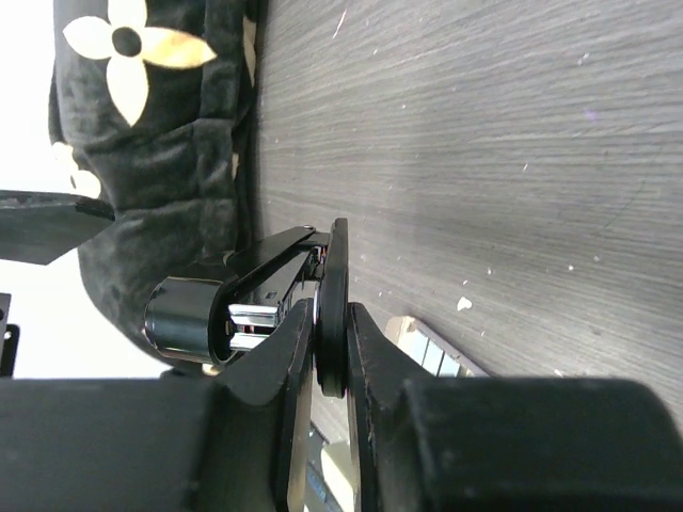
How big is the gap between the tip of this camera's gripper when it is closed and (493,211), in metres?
0.113

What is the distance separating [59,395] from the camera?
0.034 metres

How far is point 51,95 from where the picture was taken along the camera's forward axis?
546 millimetres

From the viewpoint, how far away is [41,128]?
64.9 centimetres

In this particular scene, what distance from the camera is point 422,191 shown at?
261 mm

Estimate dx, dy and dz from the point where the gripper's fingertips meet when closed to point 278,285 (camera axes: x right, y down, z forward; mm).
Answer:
(-20, -9, 8)

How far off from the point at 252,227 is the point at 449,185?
362mm

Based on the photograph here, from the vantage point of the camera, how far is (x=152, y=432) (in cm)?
3.2

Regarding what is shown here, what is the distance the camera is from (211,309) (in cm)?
12.8

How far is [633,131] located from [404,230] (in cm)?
14.3

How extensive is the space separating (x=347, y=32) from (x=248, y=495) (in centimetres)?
33.8

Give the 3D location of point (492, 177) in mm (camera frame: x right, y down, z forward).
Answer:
(80, -42, 213)

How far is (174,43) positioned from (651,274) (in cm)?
47.2

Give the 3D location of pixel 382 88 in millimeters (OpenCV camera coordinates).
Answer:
(32, -119, 287)

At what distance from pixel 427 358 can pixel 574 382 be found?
230mm

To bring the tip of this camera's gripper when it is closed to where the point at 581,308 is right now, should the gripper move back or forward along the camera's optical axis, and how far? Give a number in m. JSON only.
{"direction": "forward", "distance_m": 0.028}

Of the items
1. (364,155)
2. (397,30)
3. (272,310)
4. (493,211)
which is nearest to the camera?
(272,310)

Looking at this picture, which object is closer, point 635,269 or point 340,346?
point 340,346

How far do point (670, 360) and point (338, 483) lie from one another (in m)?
0.214

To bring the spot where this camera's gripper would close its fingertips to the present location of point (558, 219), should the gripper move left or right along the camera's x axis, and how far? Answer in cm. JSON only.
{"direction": "right", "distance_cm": 10.0}

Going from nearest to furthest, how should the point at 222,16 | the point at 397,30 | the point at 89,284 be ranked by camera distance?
the point at 397,30 → the point at 222,16 → the point at 89,284

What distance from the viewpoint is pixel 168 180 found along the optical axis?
49.0 cm

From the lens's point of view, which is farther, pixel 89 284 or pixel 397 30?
pixel 89 284

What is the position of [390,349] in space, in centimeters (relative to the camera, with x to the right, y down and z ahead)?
(1.3, 2.1, 9.8)

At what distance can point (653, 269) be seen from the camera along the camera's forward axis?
15.2cm

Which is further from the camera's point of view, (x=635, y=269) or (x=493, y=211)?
(x=493, y=211)

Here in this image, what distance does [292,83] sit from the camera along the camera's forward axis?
416 mm
